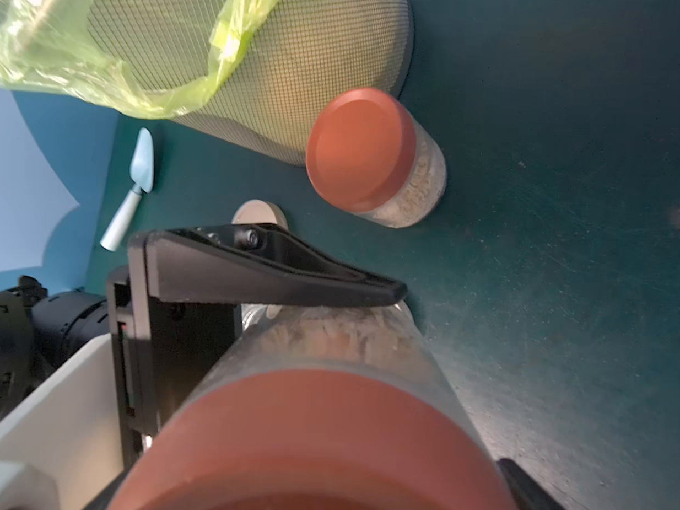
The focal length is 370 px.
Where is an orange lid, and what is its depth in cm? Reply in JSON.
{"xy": [360, 143], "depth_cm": 26.3}
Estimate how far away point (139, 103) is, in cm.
21.4
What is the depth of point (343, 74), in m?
0.30
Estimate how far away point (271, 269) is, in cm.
11.7
